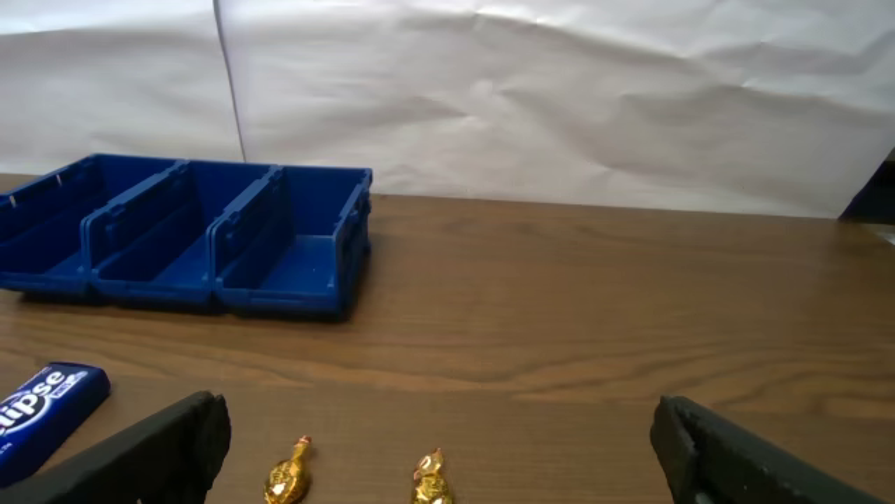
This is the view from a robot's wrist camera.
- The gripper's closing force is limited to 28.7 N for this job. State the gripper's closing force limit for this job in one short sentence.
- The closing force limit is 28.7 N.
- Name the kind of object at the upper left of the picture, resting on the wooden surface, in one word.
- Bins
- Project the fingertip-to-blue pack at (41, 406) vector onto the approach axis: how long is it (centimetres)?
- 11.4 centimetres from the fingertips.
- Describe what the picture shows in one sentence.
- A wooden tabletop holds a row of blue plastic bins, a blue Eclipse pack and two small gold-wrapped items, with dark gripper fingers at the lower edges and white paper behind.
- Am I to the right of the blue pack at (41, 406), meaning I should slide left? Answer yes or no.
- yes
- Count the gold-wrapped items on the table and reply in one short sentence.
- There are two gold-wrapped items.
